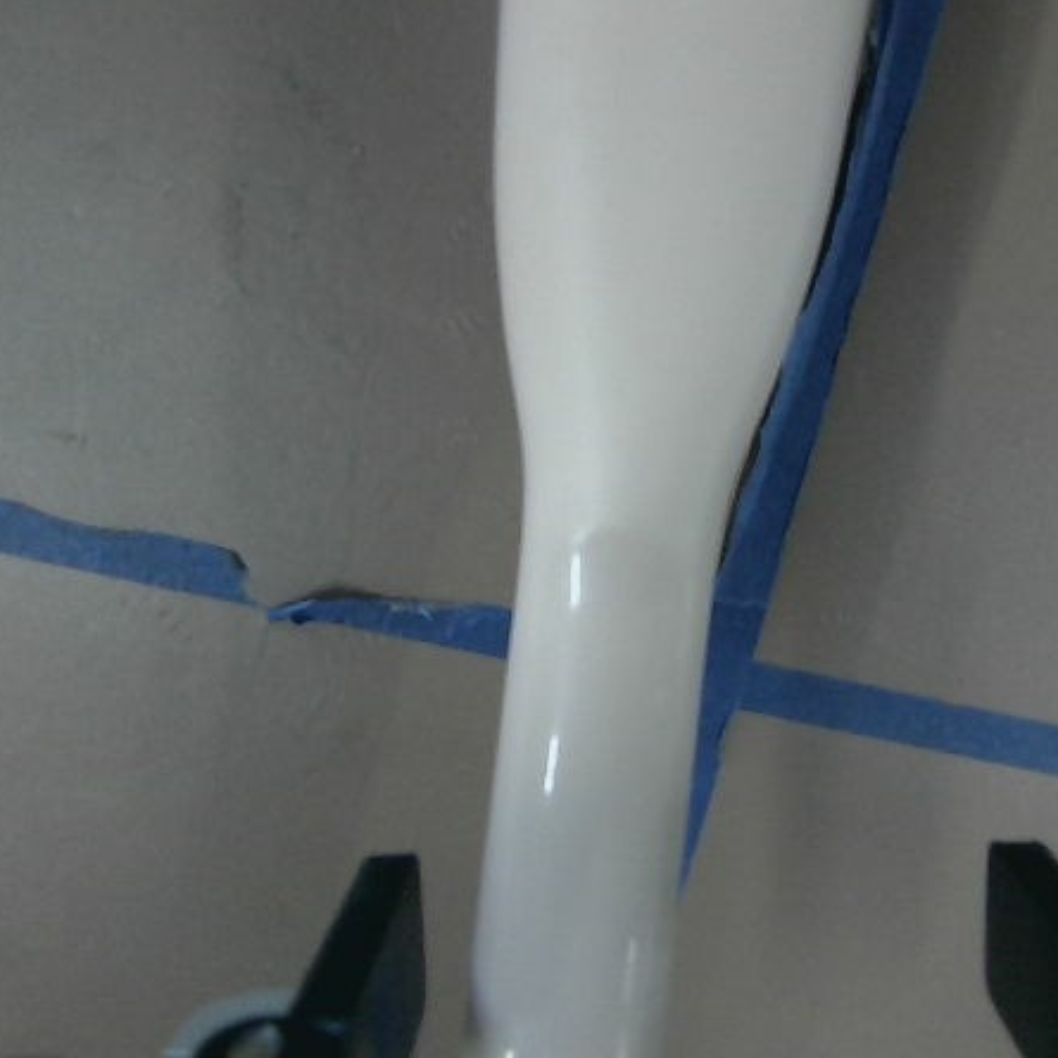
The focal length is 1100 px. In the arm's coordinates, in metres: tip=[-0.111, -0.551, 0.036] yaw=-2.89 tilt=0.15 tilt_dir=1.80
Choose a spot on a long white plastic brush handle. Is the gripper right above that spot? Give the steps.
Long white plastic brush handle: pixel (683, 53)
Spot straight below the gripper: (684, 758)
Offset right in the picture ≈ -0.003 m
Offset up in the picture ≈ 0.111 m
Picture right, in the arm's axes = (cos(yaw), sin(yaw)) = (cos(-2.89), sin(-2.89)) = (-0.969, -0.249)
Picture up, in the arm's axes = (-sin(yaw), cos(yaw)) = (0.249, -0.969)
Move = offset right × picture right + offset up × picture up = -0.003 × (-0.969, -0.249) + 0.111 × (0.249, -0.969) = (0.031, -0.107) m
Goal = tip + move = (-0.111, -0.551) + (0.031, -0.107) = (-0.080, -0.658) m
Length of the move = √(0.031² + (-0.107)²) = 0.111 m
Lined up (within 0.02 m)? 0.111 ≥ 0.02, so no
